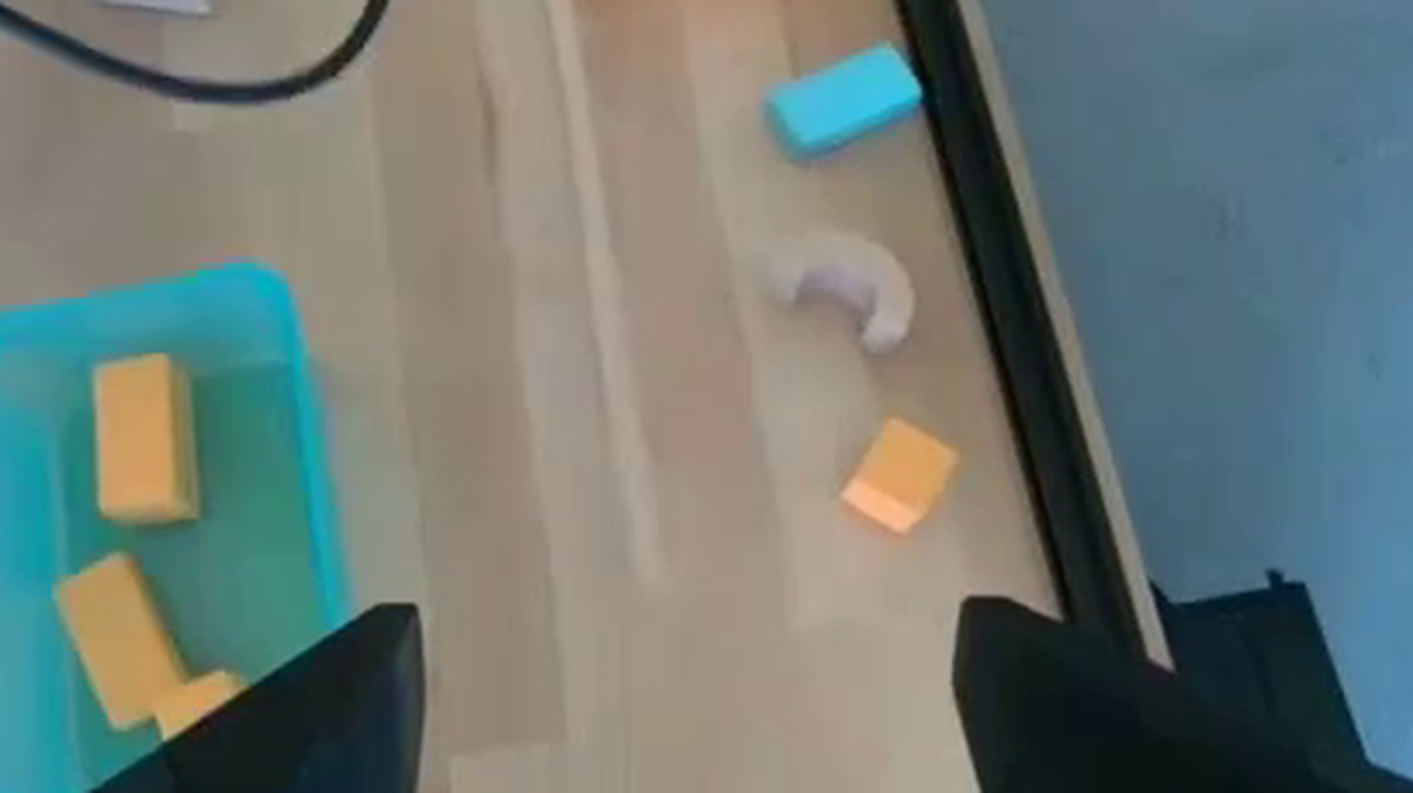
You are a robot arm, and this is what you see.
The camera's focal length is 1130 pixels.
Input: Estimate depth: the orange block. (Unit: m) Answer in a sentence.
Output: In camera coordinates, the orange block has a depth of 0.422 meters.
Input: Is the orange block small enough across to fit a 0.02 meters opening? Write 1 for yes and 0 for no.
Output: 0
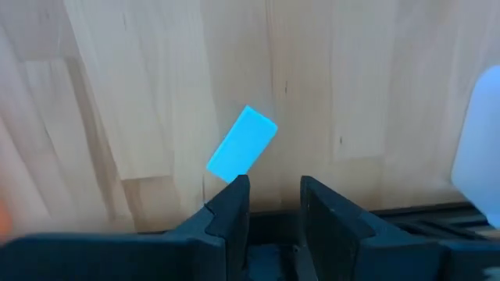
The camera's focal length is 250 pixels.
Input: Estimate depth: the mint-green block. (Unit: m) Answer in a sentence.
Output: In camera coordinates, the mint-green block has a depth of 0.208 meters.
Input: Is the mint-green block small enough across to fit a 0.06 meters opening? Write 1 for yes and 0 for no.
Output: 1
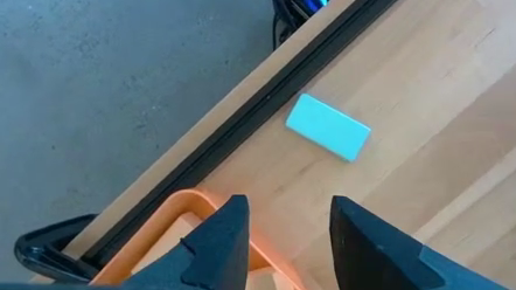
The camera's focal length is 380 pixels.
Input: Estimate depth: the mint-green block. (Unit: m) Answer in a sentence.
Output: In camera coordinates, the mint-green block has a depth of 0.297 meters.
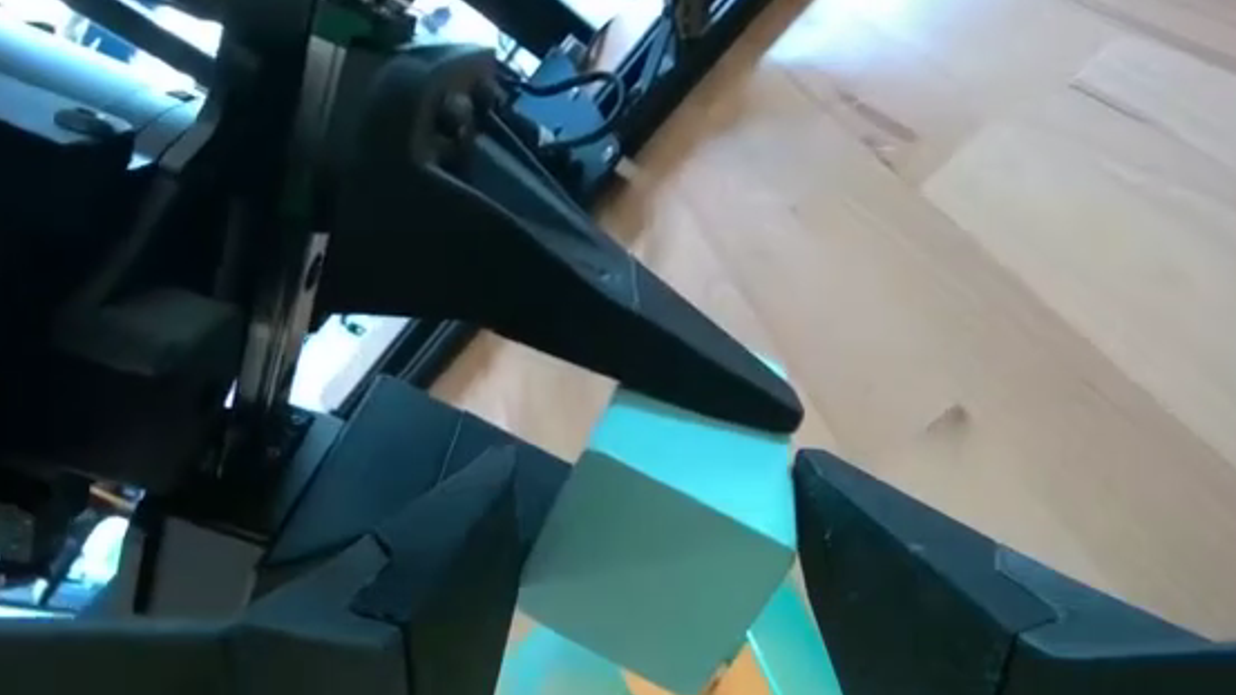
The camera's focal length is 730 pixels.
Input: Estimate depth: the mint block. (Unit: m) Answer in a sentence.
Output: In camera coordinates, the mint block has a depth of 0.101 meters.
